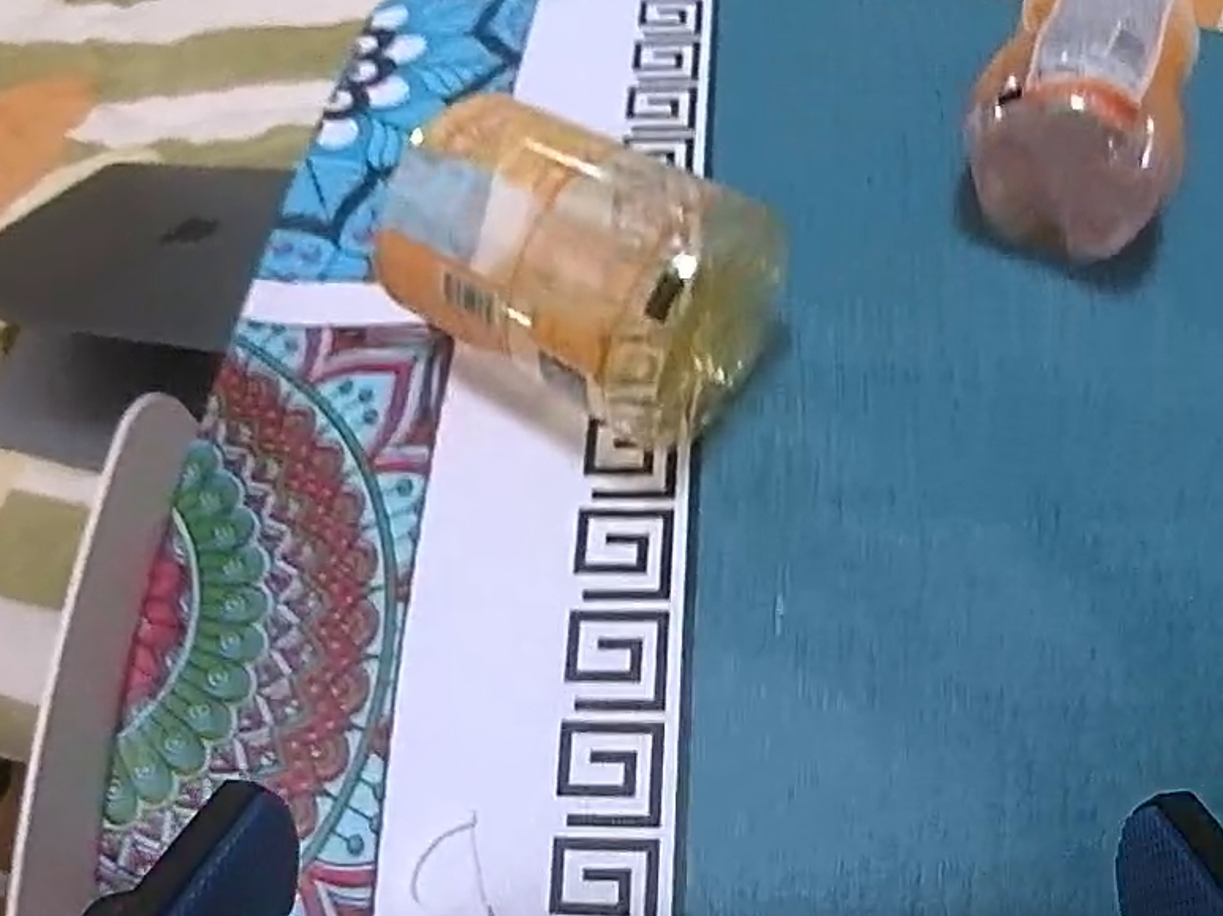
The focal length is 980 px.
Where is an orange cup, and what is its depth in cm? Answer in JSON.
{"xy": [1086, 117], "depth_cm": 20.7}
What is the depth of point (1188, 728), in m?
0.195
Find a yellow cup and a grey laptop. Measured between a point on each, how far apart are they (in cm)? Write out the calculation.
Yellow cup: at (579, 268), depth ≈ 18.8 cm
Grey laptop: at (121, 291), depth ≈ 39.8 cm
Difference across the image ≈ 26.4 cm
Depth difference = 39.8 − 18.8 = 21.0 cm
Total distance = √(difference across the image² + depth difference²) = √(26.4² + 21.0²) = 33.7 cm
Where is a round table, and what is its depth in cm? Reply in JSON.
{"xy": [102, 565], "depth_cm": 18.1}
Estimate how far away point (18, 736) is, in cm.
47.9
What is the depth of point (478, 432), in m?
0.233
